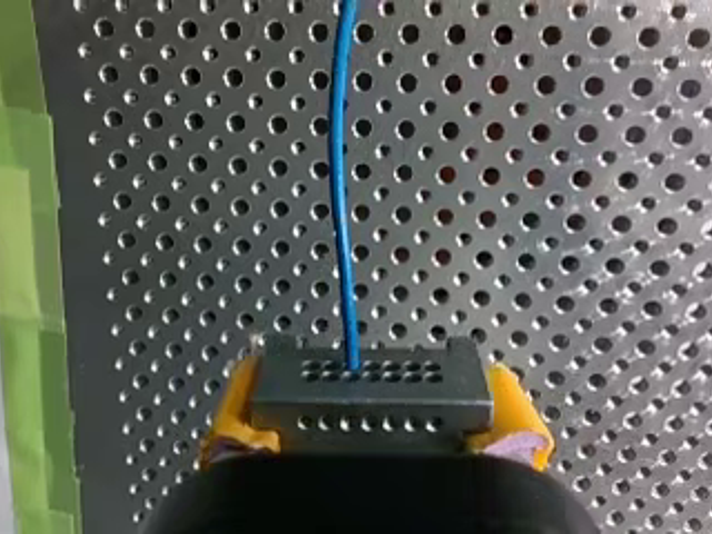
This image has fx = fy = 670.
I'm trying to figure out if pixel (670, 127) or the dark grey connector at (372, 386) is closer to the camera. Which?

dark grey connector at (372, 386)

